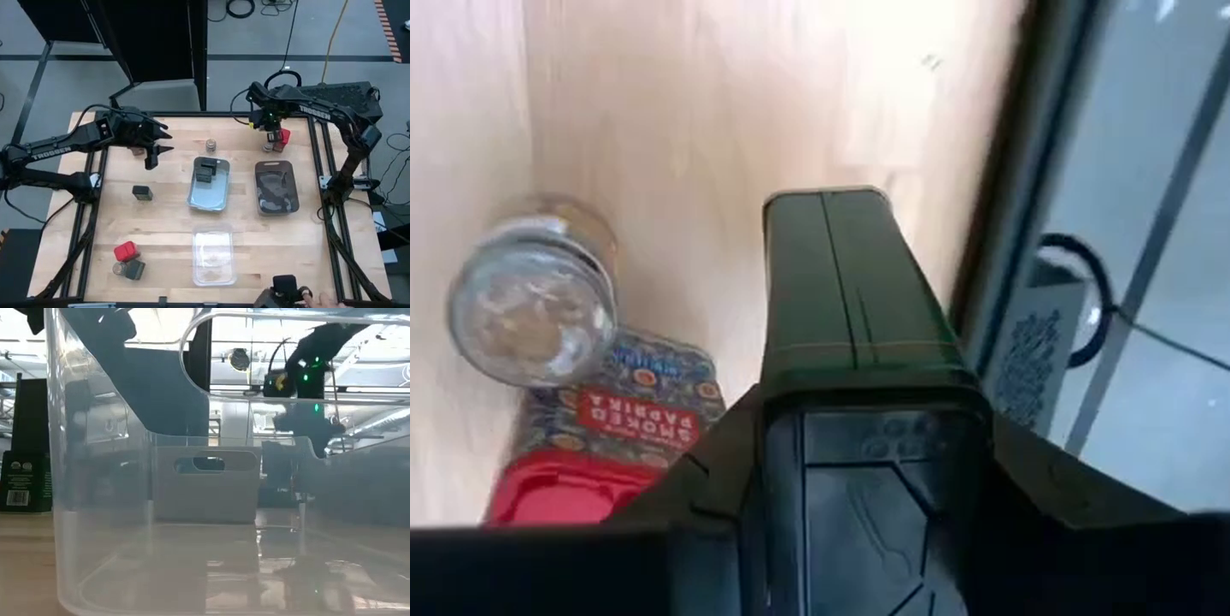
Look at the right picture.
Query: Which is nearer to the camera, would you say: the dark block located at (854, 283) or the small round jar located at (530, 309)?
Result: The dark block, it seems.
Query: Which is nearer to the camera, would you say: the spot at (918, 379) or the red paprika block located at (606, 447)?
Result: The spot at (918, 379), it seems.
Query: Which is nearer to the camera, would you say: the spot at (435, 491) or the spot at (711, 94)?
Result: The spot at (711, 94), it seems.
